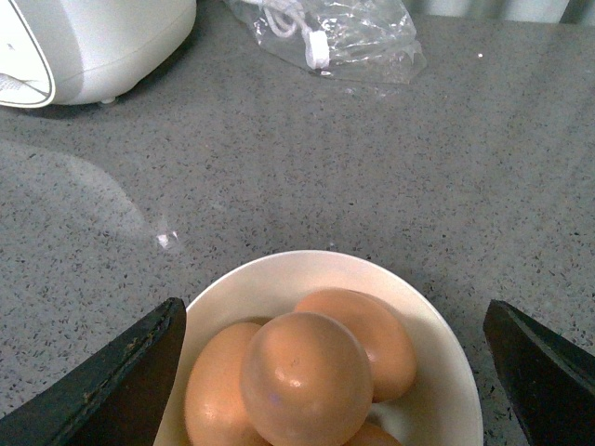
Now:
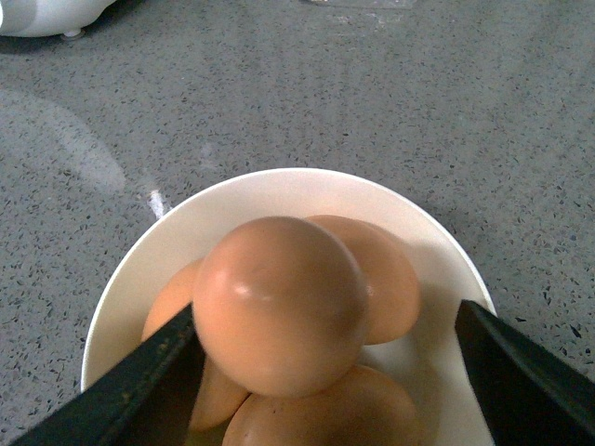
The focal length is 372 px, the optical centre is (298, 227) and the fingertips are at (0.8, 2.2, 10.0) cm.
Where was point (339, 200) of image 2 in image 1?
[345, 276]
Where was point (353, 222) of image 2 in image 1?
[356, 295]
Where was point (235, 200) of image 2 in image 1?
[260, 277]
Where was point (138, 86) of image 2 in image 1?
[167, 153]
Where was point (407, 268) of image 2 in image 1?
[404, 339]
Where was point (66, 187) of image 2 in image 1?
[105, 247]
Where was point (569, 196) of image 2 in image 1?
[545, 265]
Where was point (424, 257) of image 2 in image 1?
[418, 328]
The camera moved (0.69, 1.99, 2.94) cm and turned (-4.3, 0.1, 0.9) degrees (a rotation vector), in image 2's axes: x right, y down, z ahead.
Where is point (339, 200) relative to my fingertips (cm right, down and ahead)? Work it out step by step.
Match in image 1: (345, 276)
Lens distortion: small
With the camera's turn undone = (345, 276) rotated by (4.3, -0.1, -0.9) degrees = (345, 247)
Parallax in y = 247 − 200 = 47 px
Pixels from centre = 247 − 227 = 20 px
Depth = (focal length × move down − pixels from centre × move ahead) ÷ parallax = (372 × 1.99 − 20 × 2.94) ÷ 47 = (740.28 − 58.8) ÷ 47 = 681.48 ÷ 47 = 14.5 cm
Right of the camera = (x − centre x) × depth ÷ focal length = (339 − 298) × 14.5 ÷ 372 = 1.6 cm
Down from the camera = (y − centre y) × depth ÷ focal length = (200 − 227) × 14.5 ÷ 372 = -1.1 cm
From the fingertips = (right, down, depth) − fingertips = (1.6, -1.1, 14.5) − (0.8, 2.2, 10.0) = (0.8, -3.3, 4.5) cm
Between the fingers? no
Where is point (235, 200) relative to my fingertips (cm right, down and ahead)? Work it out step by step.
Match in image 1: (260, 277)
Lens distortion: small
With the camera's turn undone = (260, 277) rotated by (4.3, -0.1, -0.9) degrees = (260, 249)
Parallax in y = 249 − 200 = 49 px
Pixels from centre = 249 − 227 = 22 px
Depth = (focal length × move down − pixels from centre × move ahead) ÷ parallax = (372 × 1.99 − 22 × 2.94) ÷ 49 = (740.28 − 64.68) ÷ 49 = 675.6 ÷ 49 = 13.8 cm
Right of the camera = (x − centre x) × depth ÷ focal length = (235 − 298) × 13.8 ÷ 372 = -2.3 cm
Down from the camera = (y − centre y) × depth ÷ focal length = (200 − 227) × 13.8 ÷ 372 = -1.0 cm
From the fingertips = (right, down, depth) − fingertips = (-2.3, -1.0, 13.8) − (0.8, 2.2, 10.0) = (-3.1, -3.2, 3.8) cm
Between the fingers? no
